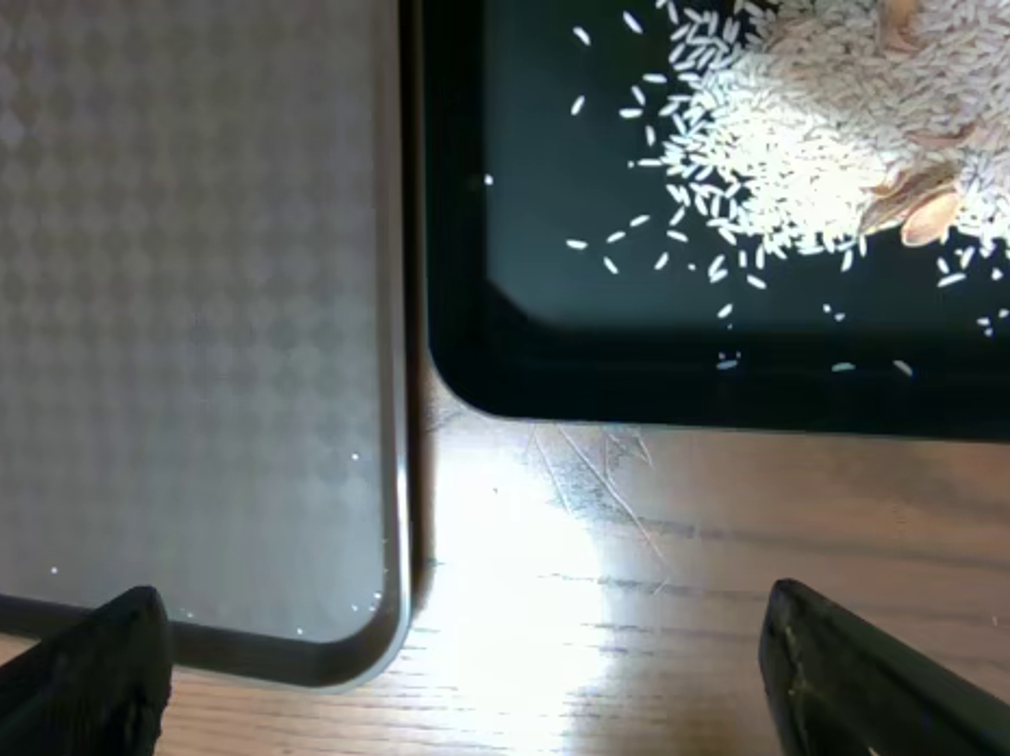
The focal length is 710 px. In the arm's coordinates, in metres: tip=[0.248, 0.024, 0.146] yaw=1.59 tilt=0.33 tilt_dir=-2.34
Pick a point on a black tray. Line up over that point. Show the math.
Black tray: at (576, 344)
Spot straight below the gripper: (549, 432)
Offset right in the image ~ 0.003 m
Offset up in the image ~ 0.022 m
Image right, in the arm's axes = (cos(yaw), sin(yaw)) = (cos(1.59), sin(1.59)) = (-0.019, 1.000)
Image up, in the arm's axes = (-sin(yaw), cos(yaw)) = (-1.000, -0.019)
Move = offset right * image right + offset up * image up = 0.003 * (-0.019, 1.000) + 0.022 * (-1.000, -0.019) = (-0.022, 0.003) m
Goal = tip + move = (0.248, 0.024) + (-0.022, 0.003) = (0.226, 0.027) m
Distance to move = sqrt((-0.022)**2 + 0.003**2) = 0.022 m
Lined up to begin with (within 0.02 m)? 0.022 >= 0.02, so no
